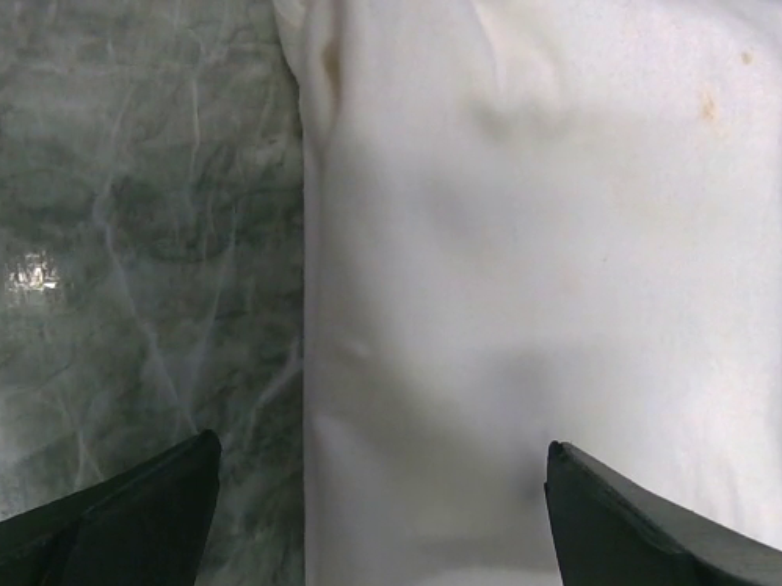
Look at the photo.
**How far in front of the tool tip does the cloth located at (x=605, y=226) sit along the tool axis, ignoring sideways offset?
[A] 0.051 meters
[B] 0.536 meters
[C] 0.245 meters
[D] 0.112 meters**
A

**What's the left-right separation from the fingertips to the cloth?
[A] left by 0.058 meters
[B] right by 0.058 meters**
B

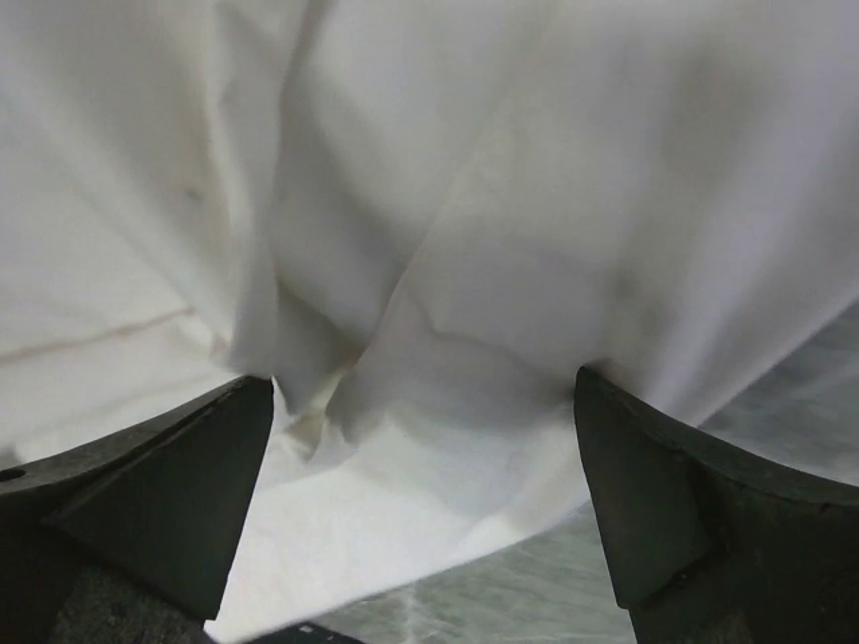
**How far in front of the tool tip does the cloth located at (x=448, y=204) sit along the tool axis, ignoring sideways offset?
[A] 0.007 meters
[B] 0.022 meters
[C] 0.041 meters
[D] 0.012 meters**
B

**What's the left-right separation from the fingertips to the cloth?**
Right by 0.007 meters

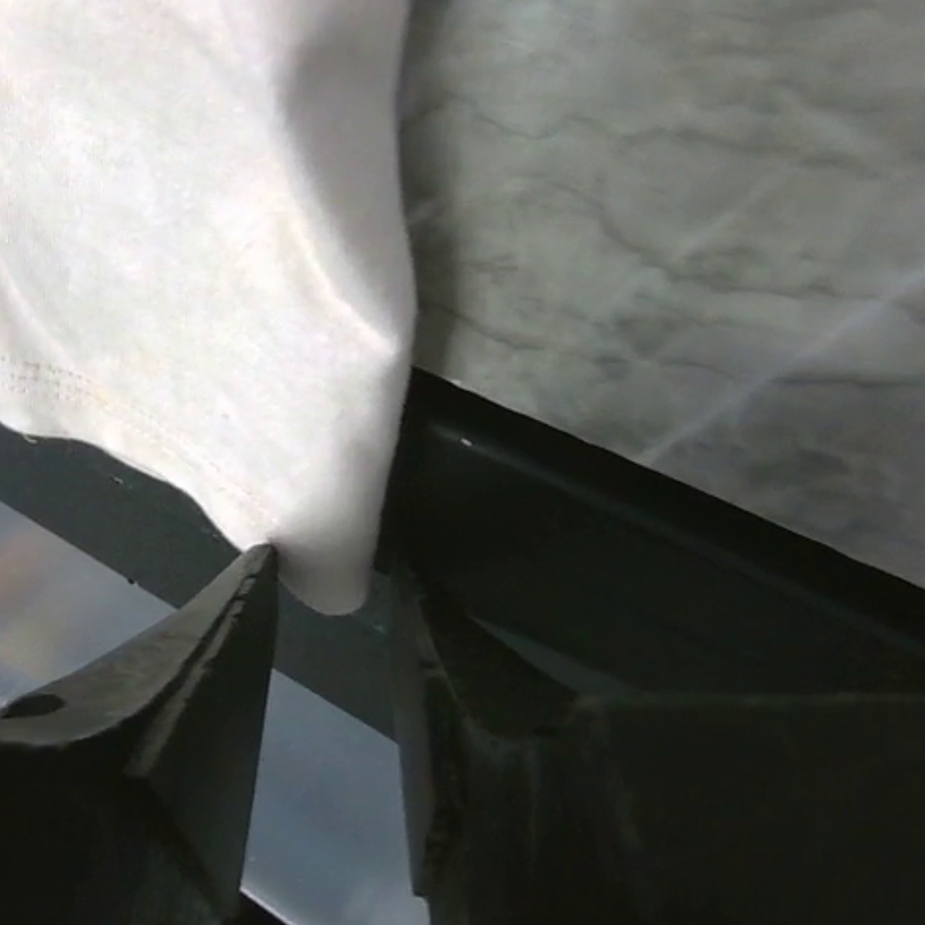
**How far in front of the tool tip does the cloth located at (x=127, y=204) sit along the tool axis, ignoring sideways offset?
[A] 0.140 meters
[B] 0.037 meters
[C] 0.072 meters
[D] 0.019 meters**
D

**What's the left-right separation from the fingertips to the cloth located at (x=127, y=204)?
[A] left by 0.028 meters
[B] right by 0.028 meters**
A

